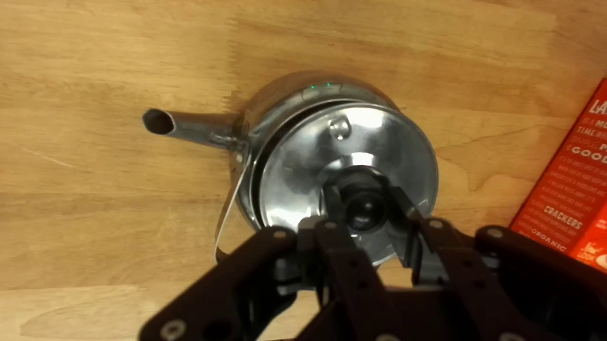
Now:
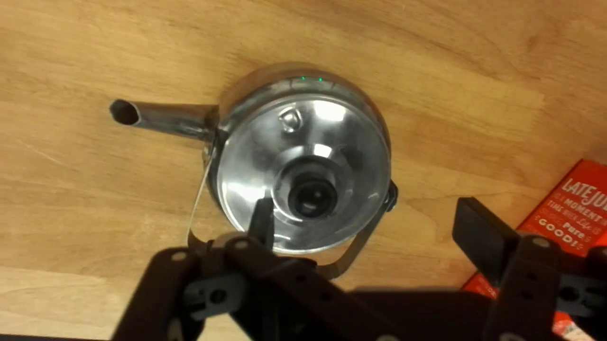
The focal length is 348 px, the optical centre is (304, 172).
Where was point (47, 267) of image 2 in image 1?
[75, 283]
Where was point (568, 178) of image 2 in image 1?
[594, 100]
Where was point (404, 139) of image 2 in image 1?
[420, 84]
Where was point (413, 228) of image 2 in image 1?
[444, 181]
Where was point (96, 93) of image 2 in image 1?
[97, 84]
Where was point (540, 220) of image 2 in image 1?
[573, 149]
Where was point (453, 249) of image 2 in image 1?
[487, 197]
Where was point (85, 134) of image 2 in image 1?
[93, 130]
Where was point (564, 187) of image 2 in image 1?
[592, 110]
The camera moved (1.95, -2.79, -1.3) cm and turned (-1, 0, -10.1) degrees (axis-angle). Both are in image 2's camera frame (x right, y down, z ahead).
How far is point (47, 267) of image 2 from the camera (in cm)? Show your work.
Match in image 1: (75, 283)
Lens distortion: small
With the camera's turn undone = (75, 283) rotated by (1, 0, 10.1) degrees = (61, 235)
Disparity in y = 235 - 267 = -32 px
Pixels from centre = 235 - 172 = 63 px
Depth = (focal length · move down - pixels from centre · move ahead) / disparity = (348 · (-2.79) - 63 · (-1.3)) / (-32) = (-970.92 - (-81.9)) / (-32) = -889.02 / (-32) = 27.8 cm
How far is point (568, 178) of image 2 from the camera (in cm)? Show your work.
Match in image 1: (594, 100)
Lens distortion: small
With the camera's turn undone = (594, 100) rotated by (1, 0, 10.1) degrees = (603, 146)
Disparity in x = 603 - 568 = 35 px
Pixels from centre = 603 - 304 = 299 px
Depth = (focal length · move right - pixels from centre · move ahead) / disparity = (348 · 1.95 - 299 · (-1.3)) / 35 = (678.6 - (-388.7)) / 35 = 1067.3 / 35 = 30.5 cm
